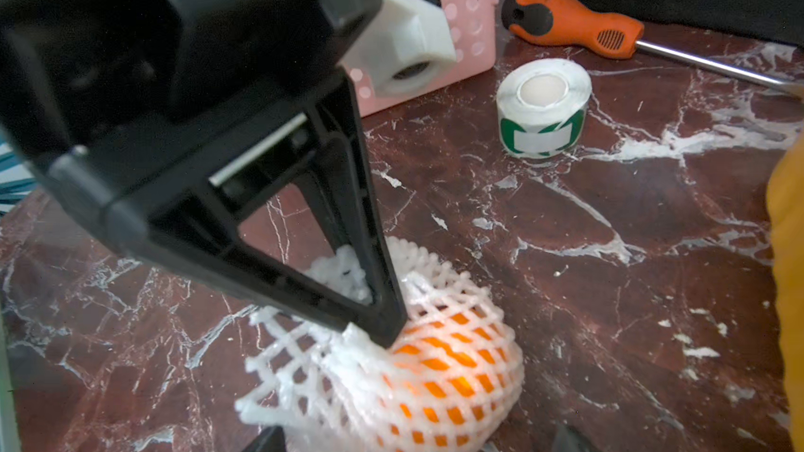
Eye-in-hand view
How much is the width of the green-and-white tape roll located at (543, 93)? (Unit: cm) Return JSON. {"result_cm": 4.9}
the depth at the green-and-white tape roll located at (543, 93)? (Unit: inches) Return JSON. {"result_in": 7.7}
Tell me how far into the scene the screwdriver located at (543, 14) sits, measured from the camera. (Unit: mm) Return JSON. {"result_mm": 229}
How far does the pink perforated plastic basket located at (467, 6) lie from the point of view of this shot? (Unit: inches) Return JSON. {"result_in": 8.2}
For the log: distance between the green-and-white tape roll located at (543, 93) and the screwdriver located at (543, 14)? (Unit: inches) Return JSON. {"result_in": 3.0}
